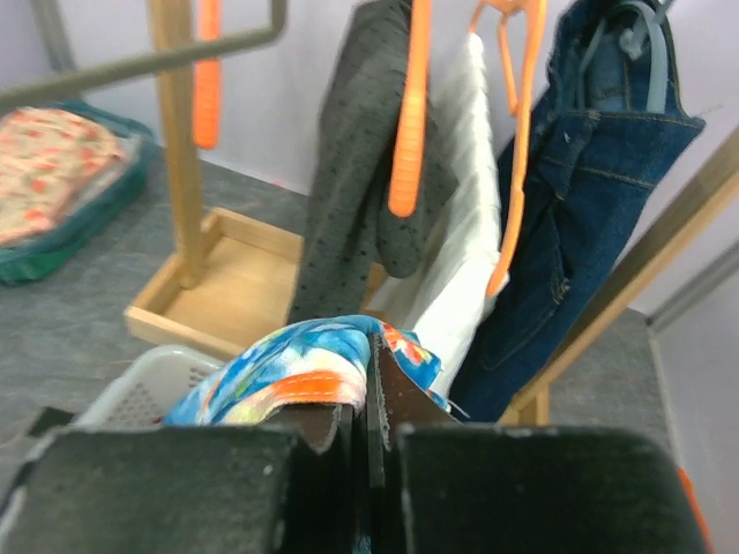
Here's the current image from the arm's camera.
Tell me the distance between the camera and pixel <84, 20>. Answer in mm. No need to be exact. Digits only. Answer: 746
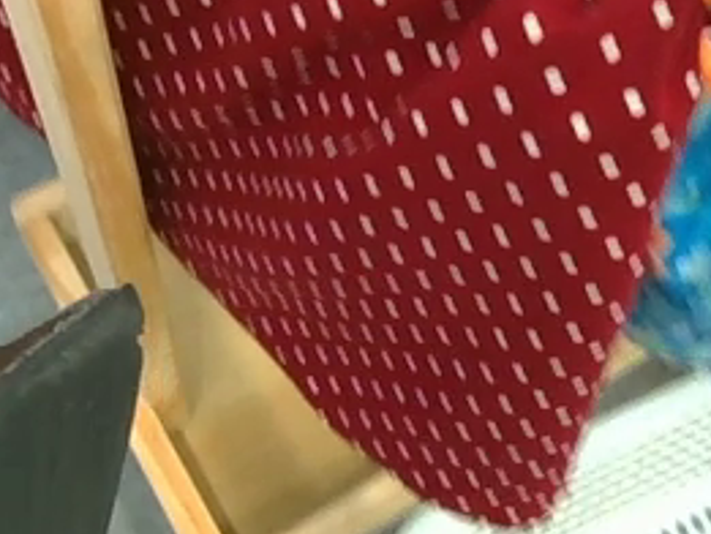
Tell me the distance between the camera and pixel <330, 281>. Answer in mm. No need to be exact. Digits only. Answer: 325
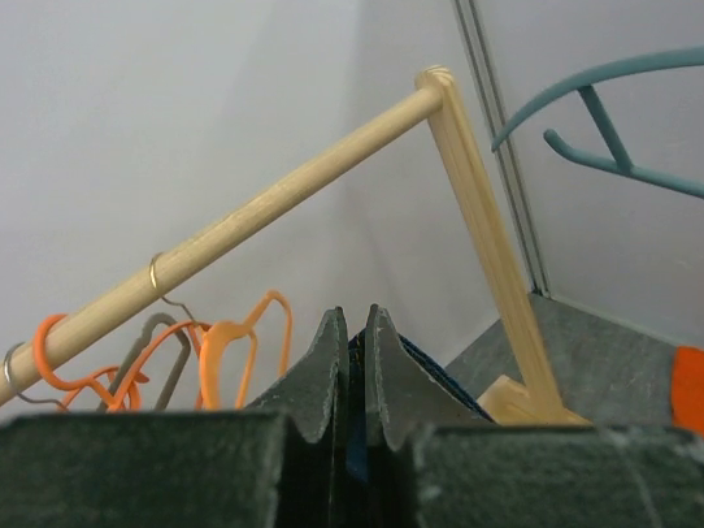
Tell me the distance between the camera and pixel <99, 288>. Answer in mm. No need to be exact. Digits only. Answer: 651
